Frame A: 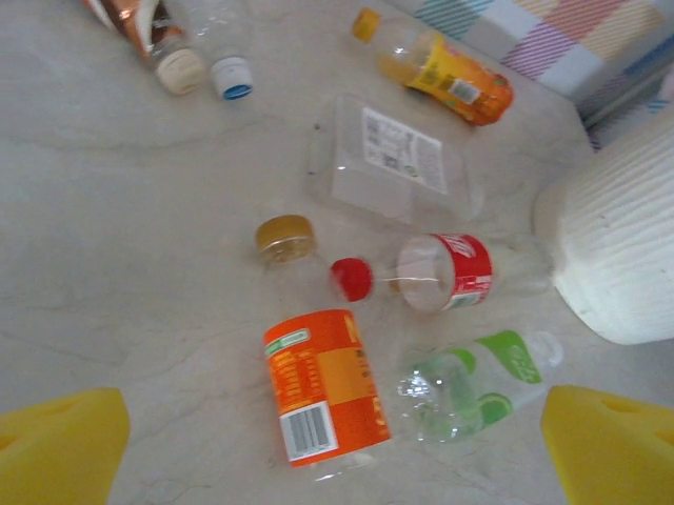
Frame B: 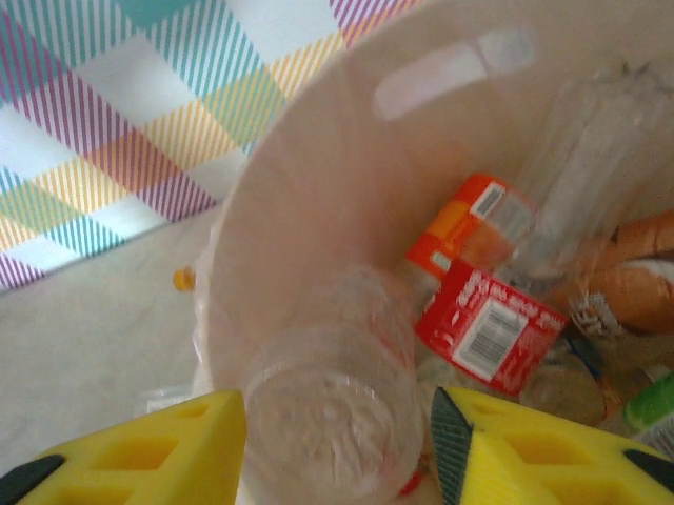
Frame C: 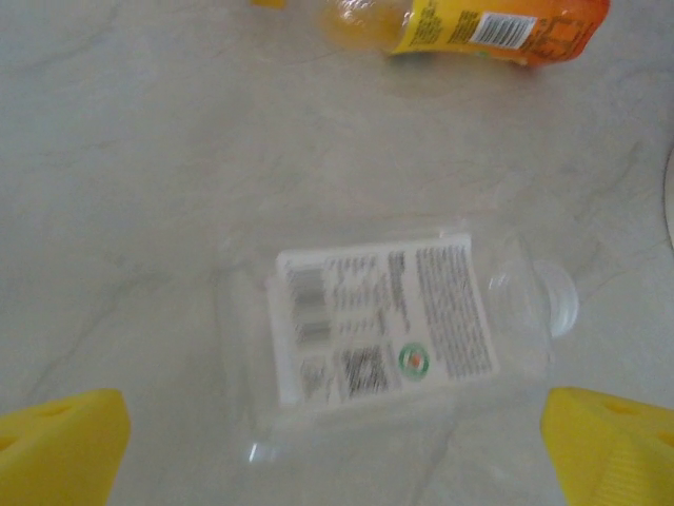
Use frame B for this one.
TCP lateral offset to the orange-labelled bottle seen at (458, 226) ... 8 cm to the right
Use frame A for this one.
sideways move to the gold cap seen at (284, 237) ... 3 cm to the left
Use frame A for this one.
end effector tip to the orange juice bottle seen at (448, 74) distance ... 45 cm
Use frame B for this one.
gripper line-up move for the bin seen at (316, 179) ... 1 cm to the left, 1 cm up
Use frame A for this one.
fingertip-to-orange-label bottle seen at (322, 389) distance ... 13 cm
